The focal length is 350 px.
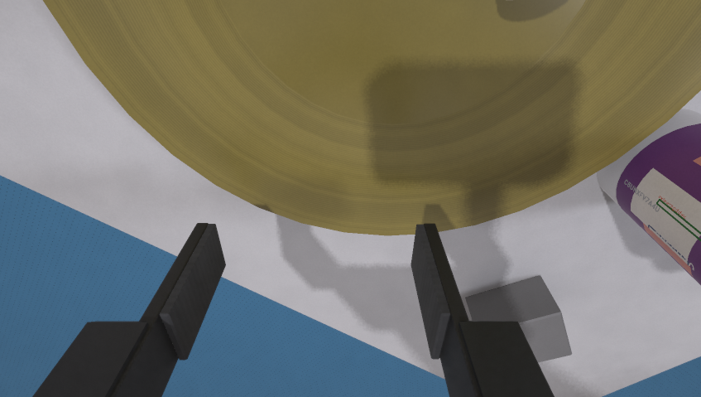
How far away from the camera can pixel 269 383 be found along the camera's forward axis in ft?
6.978

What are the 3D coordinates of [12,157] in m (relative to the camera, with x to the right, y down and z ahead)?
(-0.157, -0.019, 0.162)

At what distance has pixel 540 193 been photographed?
0.149 m

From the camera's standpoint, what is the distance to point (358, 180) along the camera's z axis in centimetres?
15.3

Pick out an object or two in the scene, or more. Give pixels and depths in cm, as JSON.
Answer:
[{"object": "block", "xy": [530, 313], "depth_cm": 18.9}]

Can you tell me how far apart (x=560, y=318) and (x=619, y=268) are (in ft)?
0.168

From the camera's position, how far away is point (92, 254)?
1513 mm

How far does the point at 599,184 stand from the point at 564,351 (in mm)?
101

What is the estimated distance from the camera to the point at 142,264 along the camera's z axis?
1.545 m

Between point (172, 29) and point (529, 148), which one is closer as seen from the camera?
point (172, 29)

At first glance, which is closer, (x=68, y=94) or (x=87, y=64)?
(x=87, y=64)

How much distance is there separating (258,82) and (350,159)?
0.156 feet

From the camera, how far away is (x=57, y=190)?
0.173 metres

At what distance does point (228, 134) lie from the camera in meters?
0.140

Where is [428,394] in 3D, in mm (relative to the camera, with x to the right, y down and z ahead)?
(485, 1216, 2184)

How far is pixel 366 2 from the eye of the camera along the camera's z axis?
0.397 ft

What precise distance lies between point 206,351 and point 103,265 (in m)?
0.728
